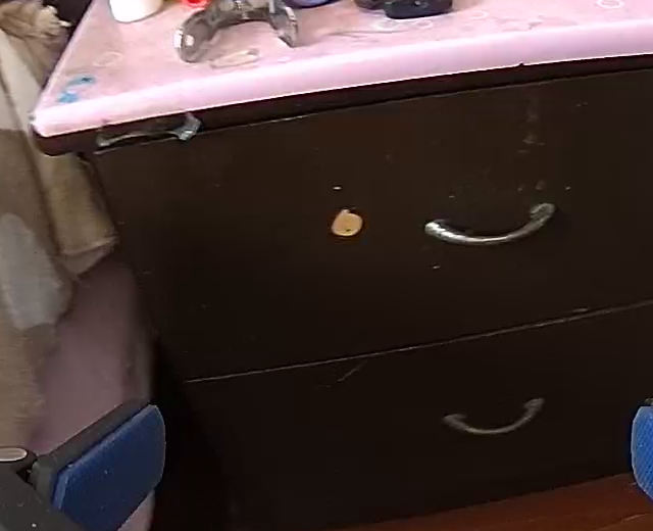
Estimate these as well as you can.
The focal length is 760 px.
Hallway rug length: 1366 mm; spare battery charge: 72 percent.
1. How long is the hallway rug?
The hallway rug is 1366 mm long.
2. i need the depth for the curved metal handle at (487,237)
17.5 inches
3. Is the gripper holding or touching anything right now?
No, nothing.
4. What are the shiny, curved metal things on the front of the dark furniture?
They are drawer handles.
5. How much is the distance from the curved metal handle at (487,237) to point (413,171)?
2.5 inches
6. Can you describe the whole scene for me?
A dark brown piece of furniture with two visible drawer fronts stands under a pink top that has a few items on it. Rumpled fabric lies to the left, and a reddish-brown floor shows at the bottom right. Blue gripper pads are visible at the lower left and right edges.
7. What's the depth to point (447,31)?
14.8 inches
